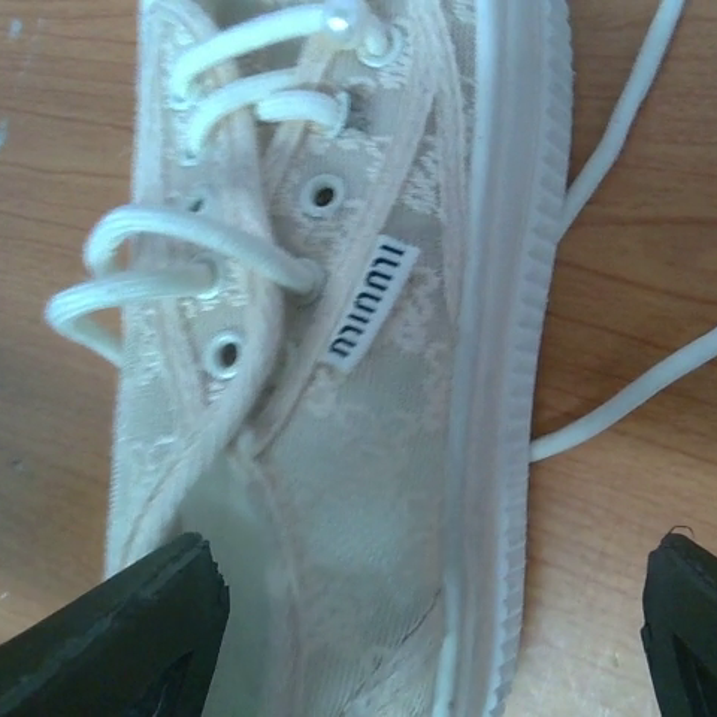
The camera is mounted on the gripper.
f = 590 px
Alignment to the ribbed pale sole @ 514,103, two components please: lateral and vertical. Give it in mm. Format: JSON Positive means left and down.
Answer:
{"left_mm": -15, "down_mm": -67}
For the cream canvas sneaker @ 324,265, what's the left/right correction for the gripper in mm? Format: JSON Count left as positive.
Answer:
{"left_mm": 19}
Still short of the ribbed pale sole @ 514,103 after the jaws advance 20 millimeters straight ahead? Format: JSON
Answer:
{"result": true}
